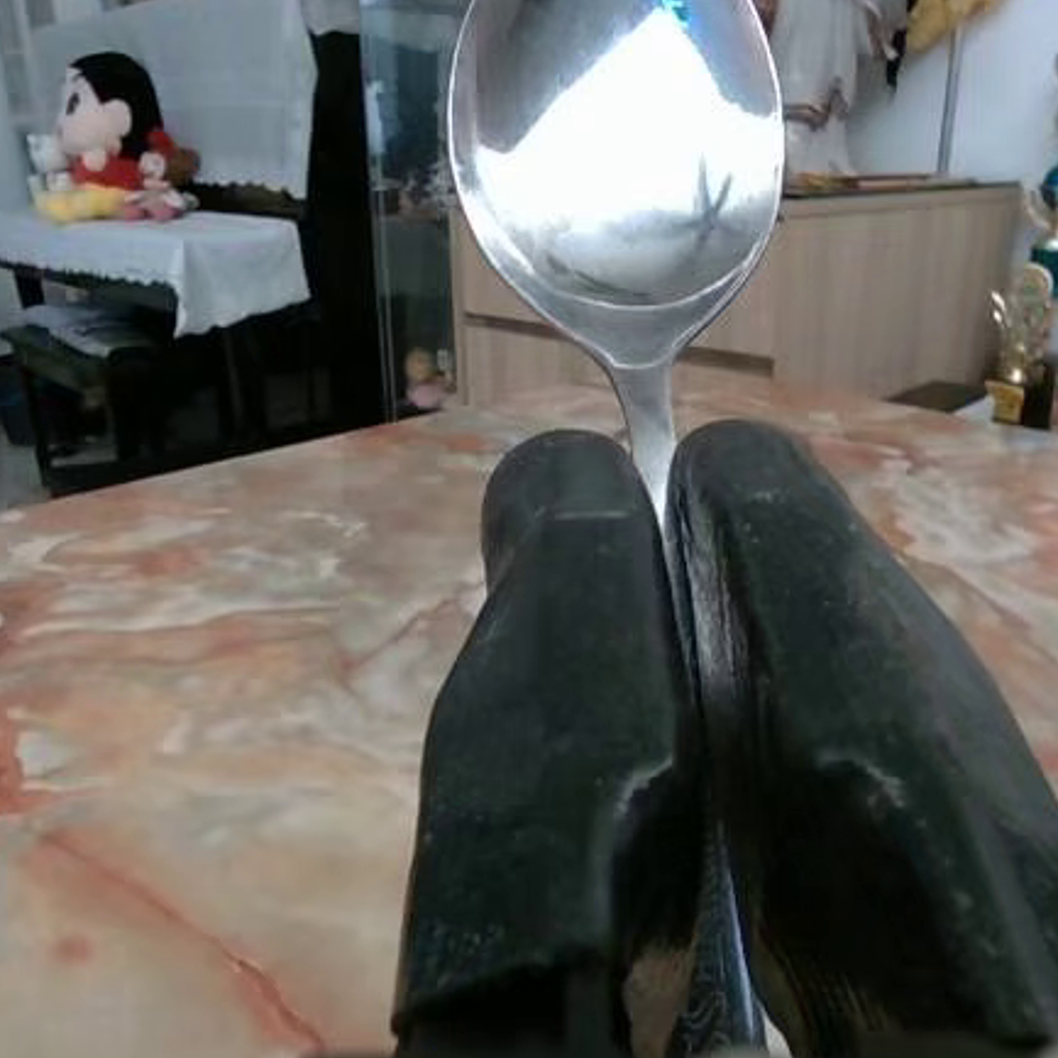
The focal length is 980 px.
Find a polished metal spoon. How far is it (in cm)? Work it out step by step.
Location: (616, 108)
Edges: (472, 224), (773, 224)
Apparent size = 773 - 472 = 301 px
Actual size: about 3.5 cm
Distance from the camera = focal length * actual size / apparent size = 980 * 3.5 / 301 = 11.4 cm
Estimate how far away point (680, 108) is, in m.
0.113
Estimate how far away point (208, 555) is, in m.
0.574
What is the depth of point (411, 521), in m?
0.628
